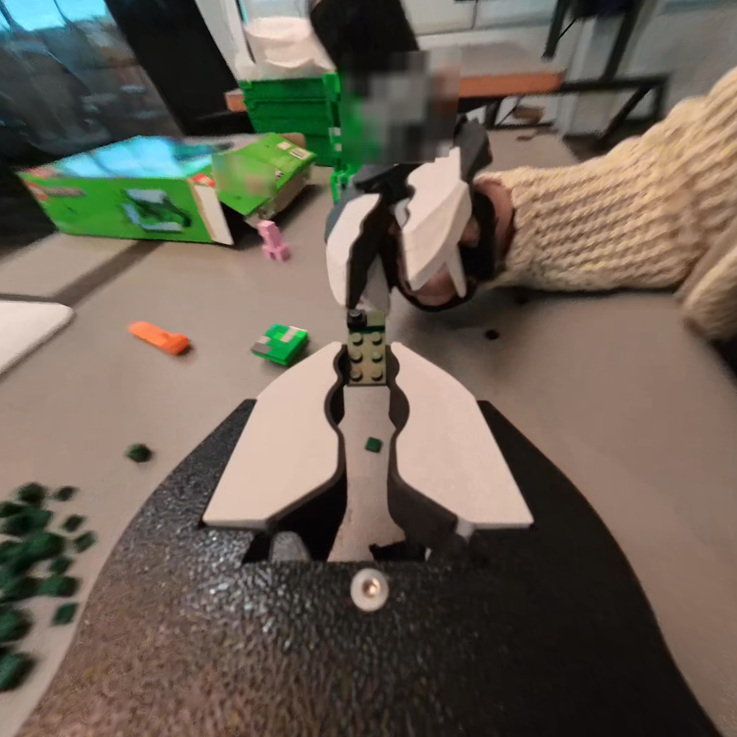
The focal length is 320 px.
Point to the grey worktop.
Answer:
[520, 400]

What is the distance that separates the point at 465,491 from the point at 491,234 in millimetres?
155

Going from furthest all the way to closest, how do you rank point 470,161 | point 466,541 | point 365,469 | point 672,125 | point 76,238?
1. point 76,238
2. point 672,125
3. point 365,469
4. point 470,161
5. point 466,541

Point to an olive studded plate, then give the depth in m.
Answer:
(366, 361), 0.129 m

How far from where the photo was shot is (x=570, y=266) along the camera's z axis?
0.860ft

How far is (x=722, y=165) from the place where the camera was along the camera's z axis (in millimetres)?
215

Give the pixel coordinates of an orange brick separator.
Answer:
(158, 337)

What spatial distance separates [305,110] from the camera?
55.2cm

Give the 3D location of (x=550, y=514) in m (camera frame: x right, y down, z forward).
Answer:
(0.037, 0.030, 0.065)

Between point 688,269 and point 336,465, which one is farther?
point 688,269

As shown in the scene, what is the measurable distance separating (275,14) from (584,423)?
4.687m

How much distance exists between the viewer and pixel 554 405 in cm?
20.8

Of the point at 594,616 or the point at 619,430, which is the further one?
the point at 619,430

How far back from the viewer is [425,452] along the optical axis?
0.256 ft

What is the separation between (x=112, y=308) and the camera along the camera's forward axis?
320 millimetres

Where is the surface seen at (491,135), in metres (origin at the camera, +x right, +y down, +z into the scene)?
(0.265, -0.500, 0.684)

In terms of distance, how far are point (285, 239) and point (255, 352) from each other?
0.735ft

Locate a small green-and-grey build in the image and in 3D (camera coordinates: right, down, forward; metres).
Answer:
[281,343], at (-0.067, -0.019, 0.243)

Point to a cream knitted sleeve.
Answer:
[601,225]

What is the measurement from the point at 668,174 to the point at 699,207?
0.032 m

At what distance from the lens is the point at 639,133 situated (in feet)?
9.435

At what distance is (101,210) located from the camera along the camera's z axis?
1.351 feet
